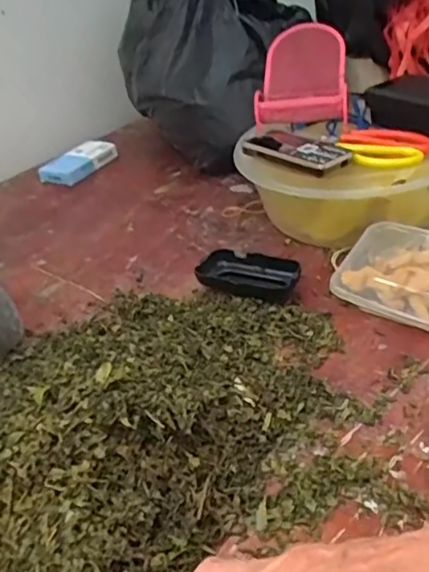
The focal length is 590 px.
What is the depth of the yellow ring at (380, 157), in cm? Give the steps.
Edge pixels: (337, 146), (421, 151)
True size ≈ 9.4 cm
Apparent size = √((421 - 337)² + (151 - 146)²) = 84 px
Depth = focal length × true size / apparent size = 590 × 9.4 / 84 = 66.0 cm
